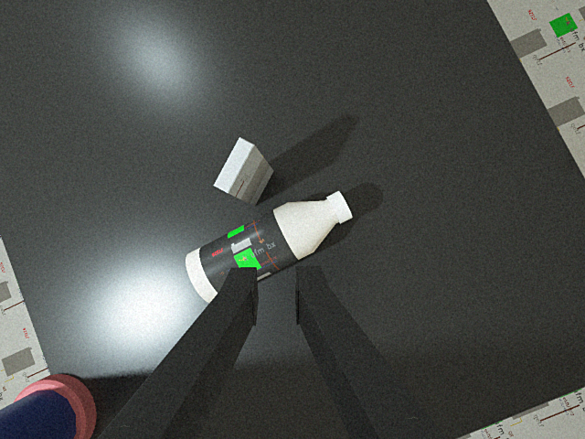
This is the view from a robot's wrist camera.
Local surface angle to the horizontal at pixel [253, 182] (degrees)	90°
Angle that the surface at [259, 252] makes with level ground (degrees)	12°
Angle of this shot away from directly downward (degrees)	7°
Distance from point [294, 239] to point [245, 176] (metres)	0.073 m
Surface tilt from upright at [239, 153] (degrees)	90°
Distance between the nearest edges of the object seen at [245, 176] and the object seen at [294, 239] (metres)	0.017 m
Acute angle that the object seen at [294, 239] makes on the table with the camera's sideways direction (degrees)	27°
